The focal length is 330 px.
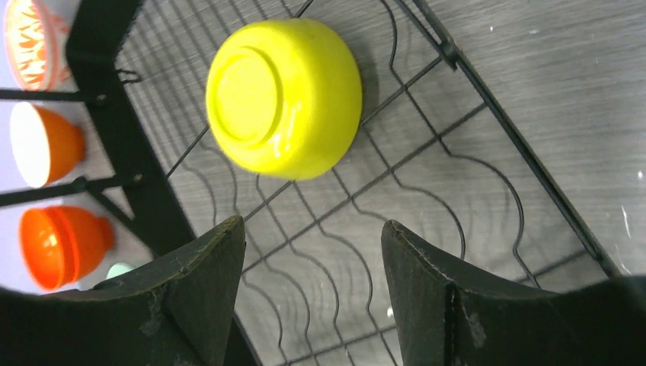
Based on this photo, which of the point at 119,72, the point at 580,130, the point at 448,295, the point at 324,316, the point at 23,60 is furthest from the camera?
the point at 23,60

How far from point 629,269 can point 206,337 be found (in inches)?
8.27

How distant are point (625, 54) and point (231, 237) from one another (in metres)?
0.205

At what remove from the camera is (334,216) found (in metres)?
0.242

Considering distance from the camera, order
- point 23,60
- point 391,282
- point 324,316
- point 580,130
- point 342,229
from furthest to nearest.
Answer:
1. point 23,60
2. point 324,316
3. point 342,229
4. point 580,130
5. point 391,282

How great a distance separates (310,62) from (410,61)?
0.232 feet

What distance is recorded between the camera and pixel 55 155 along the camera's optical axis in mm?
439

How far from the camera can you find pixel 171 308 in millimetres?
75

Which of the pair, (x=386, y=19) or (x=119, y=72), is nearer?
(x=386, y=19)

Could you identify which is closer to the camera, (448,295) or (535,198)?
(448,295)

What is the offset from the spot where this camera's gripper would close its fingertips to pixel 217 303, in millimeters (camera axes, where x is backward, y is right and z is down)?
(40, -31, 21)

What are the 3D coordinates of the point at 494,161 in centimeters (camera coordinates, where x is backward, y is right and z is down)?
(-19.7, 10.5, -1.6)

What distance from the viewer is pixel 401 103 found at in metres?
0.219

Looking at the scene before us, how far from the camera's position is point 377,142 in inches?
9.08

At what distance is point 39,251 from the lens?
45.2 cm

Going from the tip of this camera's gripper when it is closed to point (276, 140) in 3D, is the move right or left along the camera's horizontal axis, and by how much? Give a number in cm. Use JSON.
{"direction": "left", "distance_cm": 2.2}

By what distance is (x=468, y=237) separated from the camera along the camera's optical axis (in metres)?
0.210

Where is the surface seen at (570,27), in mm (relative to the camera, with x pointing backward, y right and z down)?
(-169, 131, -83)

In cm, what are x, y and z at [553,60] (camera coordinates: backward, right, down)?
(-17.5, 12.6, -6.8)

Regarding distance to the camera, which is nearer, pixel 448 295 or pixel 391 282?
pixel 448 295

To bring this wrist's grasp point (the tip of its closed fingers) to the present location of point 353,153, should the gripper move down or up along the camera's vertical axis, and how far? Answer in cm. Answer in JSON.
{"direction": "up", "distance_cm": 4.1}

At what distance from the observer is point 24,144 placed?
1.529ft

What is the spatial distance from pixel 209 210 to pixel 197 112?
0.301 feet

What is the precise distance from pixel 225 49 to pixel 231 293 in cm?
15.1

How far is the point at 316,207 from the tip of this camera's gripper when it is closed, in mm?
99

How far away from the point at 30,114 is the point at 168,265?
0.508 m

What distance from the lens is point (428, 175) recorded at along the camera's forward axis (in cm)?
21.7
